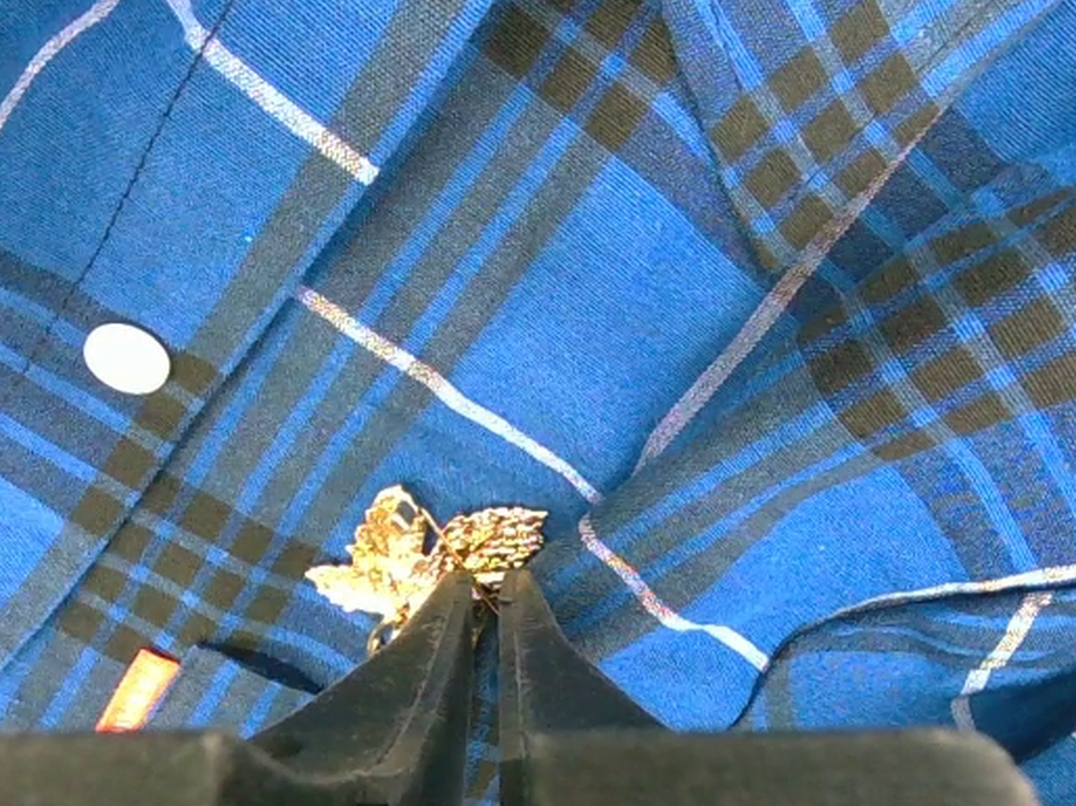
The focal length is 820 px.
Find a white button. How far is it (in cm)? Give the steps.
Location: (128, 358)
Opposite edges: (82, 359), (172, 359)
Size in the image = 172 − 82 = 90 px
True size ≈ 1.4 cm
Distance = focal length × true size / size in the image = 820 × 1.4 / 90 = 12.8 cm
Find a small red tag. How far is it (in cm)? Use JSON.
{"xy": [134, 690], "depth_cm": 15.4}
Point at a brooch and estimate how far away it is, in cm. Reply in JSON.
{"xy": [412, 548], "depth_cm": 15.0}
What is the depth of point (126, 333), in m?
0.128
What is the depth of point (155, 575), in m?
0.150
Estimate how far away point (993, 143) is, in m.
0.121
